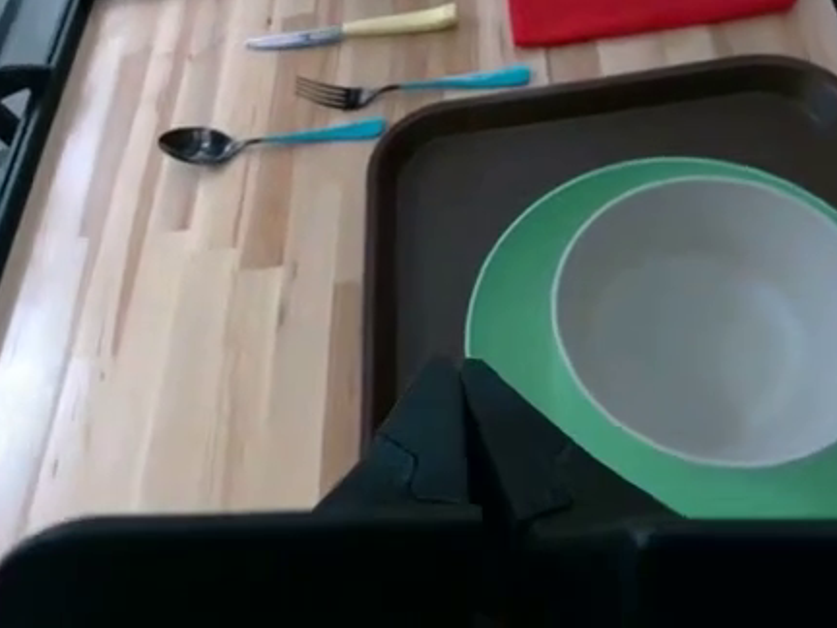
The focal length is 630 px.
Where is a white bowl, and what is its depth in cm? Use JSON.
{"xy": [725, 320], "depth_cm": 40.5}
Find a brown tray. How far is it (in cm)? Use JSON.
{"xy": [756, 111], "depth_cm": 47.8}
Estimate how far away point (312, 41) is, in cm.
62.2
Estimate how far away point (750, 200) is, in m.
0.374
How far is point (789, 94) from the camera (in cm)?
47.5
